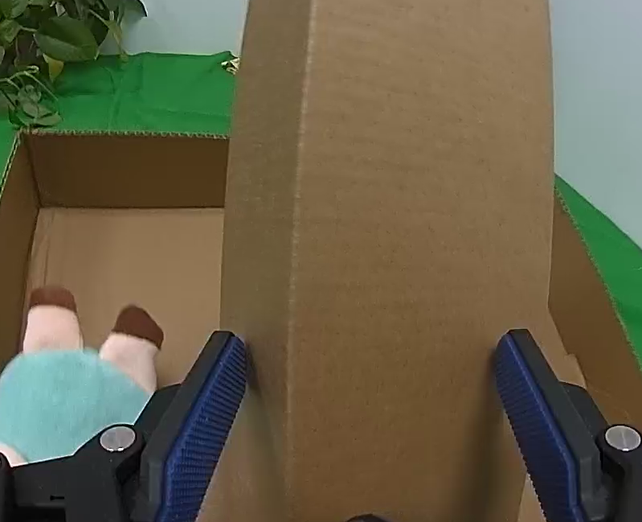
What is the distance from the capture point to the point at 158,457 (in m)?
0.076

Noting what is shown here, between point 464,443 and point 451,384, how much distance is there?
0.057 feet

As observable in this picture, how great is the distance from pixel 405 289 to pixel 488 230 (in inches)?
1.04

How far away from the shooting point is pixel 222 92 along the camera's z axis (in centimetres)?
103.9

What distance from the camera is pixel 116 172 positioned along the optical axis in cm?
40.6

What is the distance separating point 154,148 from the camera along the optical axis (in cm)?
39.8

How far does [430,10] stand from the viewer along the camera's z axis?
100 mm

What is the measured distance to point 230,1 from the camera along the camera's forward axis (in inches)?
46.26

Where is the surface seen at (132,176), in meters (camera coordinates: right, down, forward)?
(-0.169, -0.071, 0.413)

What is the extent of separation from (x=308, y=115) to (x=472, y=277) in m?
0.052

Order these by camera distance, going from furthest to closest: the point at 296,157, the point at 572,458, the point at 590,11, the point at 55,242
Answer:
the point at 590,11, the point at 55,242, the point at 296,157, the point at 572,458

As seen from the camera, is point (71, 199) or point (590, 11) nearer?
point (71, 199)

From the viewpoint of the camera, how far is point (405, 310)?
105 millimetres

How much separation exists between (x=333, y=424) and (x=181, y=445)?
0.109 ft

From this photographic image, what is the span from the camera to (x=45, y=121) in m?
0.810

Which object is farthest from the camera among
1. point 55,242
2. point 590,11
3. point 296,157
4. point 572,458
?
point 590,11

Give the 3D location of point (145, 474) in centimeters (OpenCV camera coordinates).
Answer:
(-3.0, 3.6, 7.3)

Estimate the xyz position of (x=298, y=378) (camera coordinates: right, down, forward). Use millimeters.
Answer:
(-5, 24, 98)

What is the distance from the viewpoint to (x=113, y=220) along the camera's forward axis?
16.78 inches

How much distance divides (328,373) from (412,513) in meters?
0.044

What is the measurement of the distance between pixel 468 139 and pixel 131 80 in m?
1.095

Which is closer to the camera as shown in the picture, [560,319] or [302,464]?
[302,464]

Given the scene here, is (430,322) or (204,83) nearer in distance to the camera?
(430,322)
